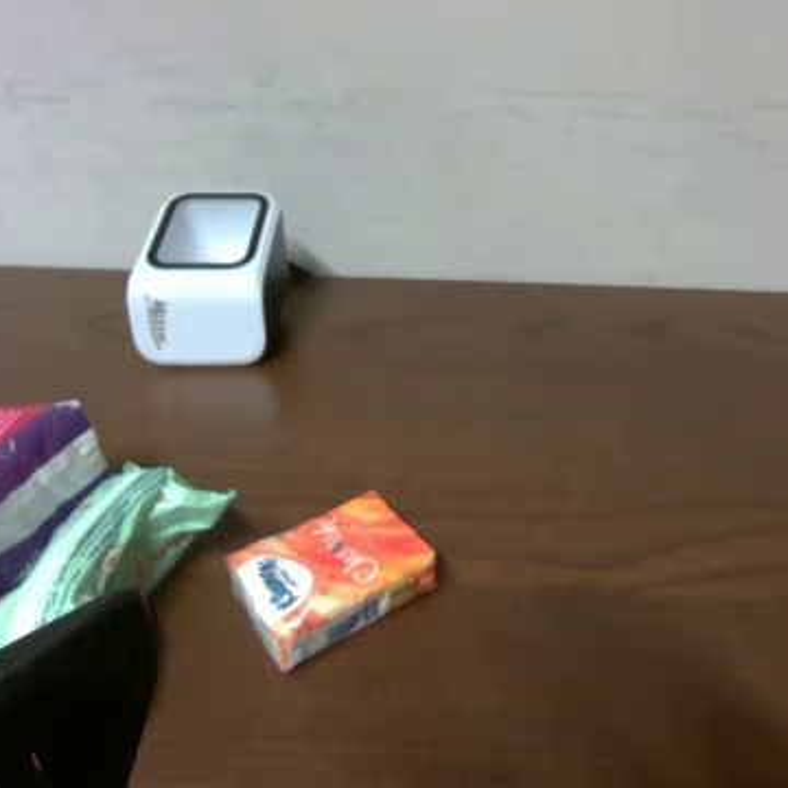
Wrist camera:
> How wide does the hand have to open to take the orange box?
About 2.9 inches
